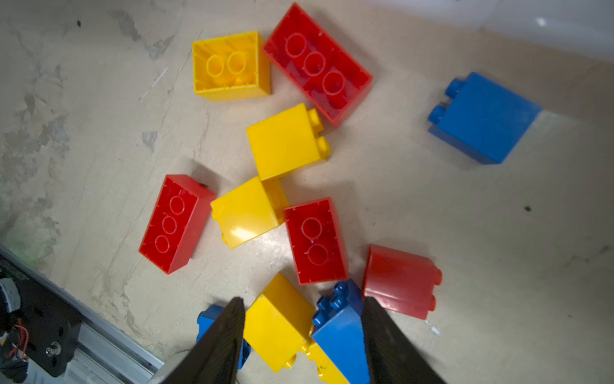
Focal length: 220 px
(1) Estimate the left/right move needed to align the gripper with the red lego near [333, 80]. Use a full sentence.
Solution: The side offset from the fingertips to the red lego near [333, 80] works out to 2.0 centimetres to the right.
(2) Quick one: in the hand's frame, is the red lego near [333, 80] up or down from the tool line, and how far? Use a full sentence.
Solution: The gripper's vertical error to the red lego near [333, 80], expressed in its own frame, is 8.3 centimetres up.
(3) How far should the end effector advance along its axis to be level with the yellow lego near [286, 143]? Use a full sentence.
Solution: In the pointing direction, the distance still to close between the jaws and the yellow lego near [286, 143] is 6.5 centimetres.
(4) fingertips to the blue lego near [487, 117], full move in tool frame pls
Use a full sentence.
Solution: To land the fingertips on the blue lego near [487, 117], translate the gripper 10.1 centimetres to the right, 6.7 centimetres up and 5.8 centimetres forward.
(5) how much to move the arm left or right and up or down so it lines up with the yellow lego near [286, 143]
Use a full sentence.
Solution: Lining up the fingers on the yellow lego near [286, 143] means moving them 0.8 centimetres to the left and 5.3 centimetres up.
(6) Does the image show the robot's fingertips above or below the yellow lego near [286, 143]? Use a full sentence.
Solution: The robot's fingertips appear below the yellow lego near [286, 143] in the image.
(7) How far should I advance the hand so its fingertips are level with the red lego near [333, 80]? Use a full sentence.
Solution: The approach-axis offset between the TCP and the red lego near [333, 80] is 8.4 centimetres.
